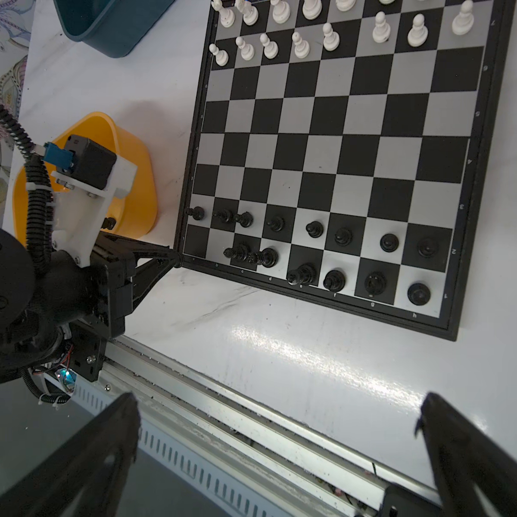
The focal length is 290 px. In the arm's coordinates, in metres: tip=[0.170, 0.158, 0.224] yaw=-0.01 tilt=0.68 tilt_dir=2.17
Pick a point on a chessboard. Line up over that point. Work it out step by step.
Chessboard: pixel (337, 155)
Spot straight below the gripper: (362, 318)
Gap right in the picture ≈ -0.019 m
Gap up in the picture ≈ 0.148 m
Picture right, in the arm's axes = (cos(yaw), sin(yaw)) = (cos(-0.01), sin(-0.01)) = (1.000, -0.010)
Picture up, in the arm's axes = (-sin(yaw), cos(yaw)) = (0.010, 1.000)
Move = gap right × picture right + gap up × picture up = -0.019 × (1.000, -0.010) + 0.148 × (0.010, 1.000) = (-0.018, 0.148) m
Target = tip + move = (0.170, 0.158) + (-0.018, 0.148) = (0.152, 0.306) m
Distance to move = √((-0.018)² + 0.148²) = 0.149 m
Lined up before the move (within 0.02 m)? 0.149 ≥ 0.02, so no
